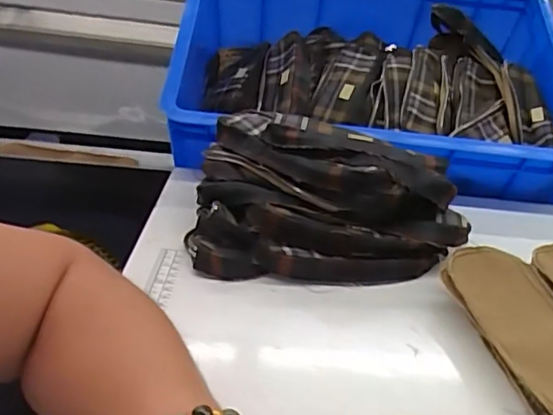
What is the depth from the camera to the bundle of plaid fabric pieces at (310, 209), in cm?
54.7
